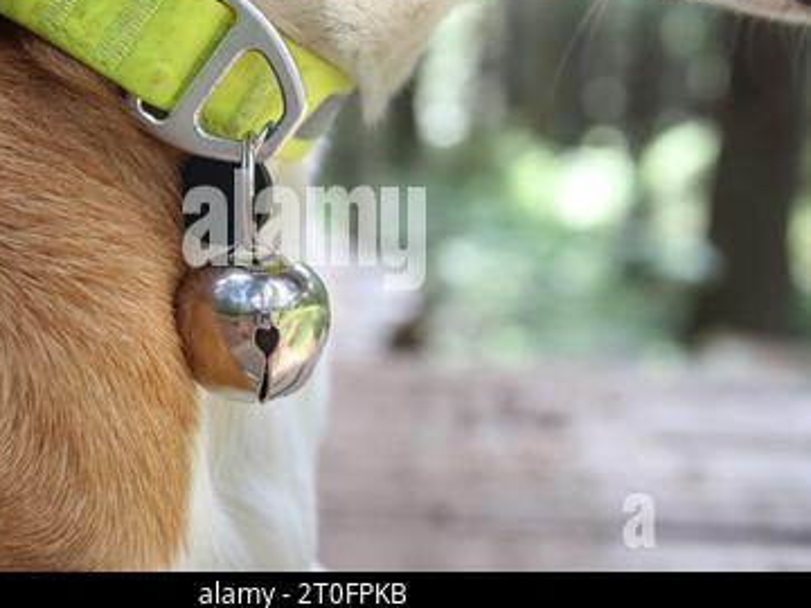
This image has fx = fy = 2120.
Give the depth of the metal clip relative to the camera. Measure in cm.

36.2 cm

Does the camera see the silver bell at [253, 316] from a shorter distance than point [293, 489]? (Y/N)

Y

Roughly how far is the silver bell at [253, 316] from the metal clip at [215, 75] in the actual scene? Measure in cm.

4.2 cm

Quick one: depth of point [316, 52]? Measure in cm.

39.1 cm

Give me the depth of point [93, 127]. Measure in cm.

37.3 cm

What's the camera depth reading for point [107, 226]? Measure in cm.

37.3 cm

